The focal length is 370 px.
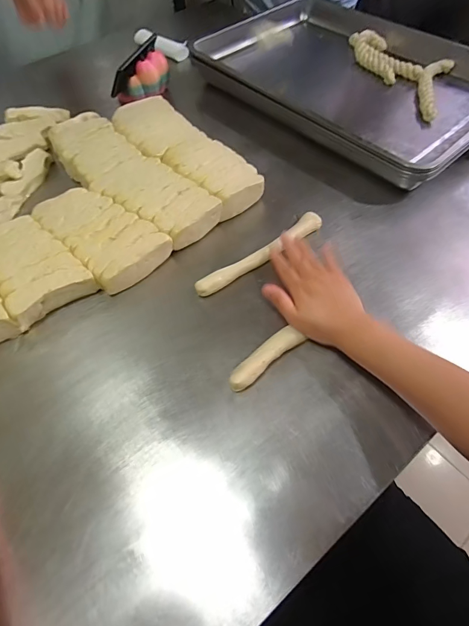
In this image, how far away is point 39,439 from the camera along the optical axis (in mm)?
413

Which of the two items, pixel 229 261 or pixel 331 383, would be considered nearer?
pixel 331 383

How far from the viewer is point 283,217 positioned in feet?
1.88

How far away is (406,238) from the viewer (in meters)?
0.56

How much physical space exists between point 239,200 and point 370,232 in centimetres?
20.6

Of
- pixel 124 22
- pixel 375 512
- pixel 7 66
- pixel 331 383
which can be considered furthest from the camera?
pixel 124 22

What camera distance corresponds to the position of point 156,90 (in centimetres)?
78.2

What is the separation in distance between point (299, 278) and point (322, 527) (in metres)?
0.28

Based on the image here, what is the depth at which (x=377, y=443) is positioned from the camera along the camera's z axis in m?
0.40

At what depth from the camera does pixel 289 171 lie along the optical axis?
638 millimetres

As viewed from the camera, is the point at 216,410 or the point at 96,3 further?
the point at 96,3

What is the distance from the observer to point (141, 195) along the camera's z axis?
55.2 centimetres

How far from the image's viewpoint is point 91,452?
1.304 feet

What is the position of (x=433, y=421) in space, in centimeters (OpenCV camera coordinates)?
(19.9, 10.8, 36.5)

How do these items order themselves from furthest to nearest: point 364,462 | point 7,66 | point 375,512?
point 7,66 > point 375,512 > point 364,462

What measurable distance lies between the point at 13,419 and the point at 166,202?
13.63 inches

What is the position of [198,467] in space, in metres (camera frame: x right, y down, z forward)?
(-0.038, 0.163, 0.387)

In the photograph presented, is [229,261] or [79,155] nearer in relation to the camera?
[229,261]

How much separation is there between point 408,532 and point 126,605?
1.149ft

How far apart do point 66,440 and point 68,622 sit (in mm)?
160

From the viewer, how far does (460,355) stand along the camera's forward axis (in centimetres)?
47.0

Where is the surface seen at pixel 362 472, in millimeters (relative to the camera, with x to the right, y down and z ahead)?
(133, 166, 379)

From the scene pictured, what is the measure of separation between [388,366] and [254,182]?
34.6 cm
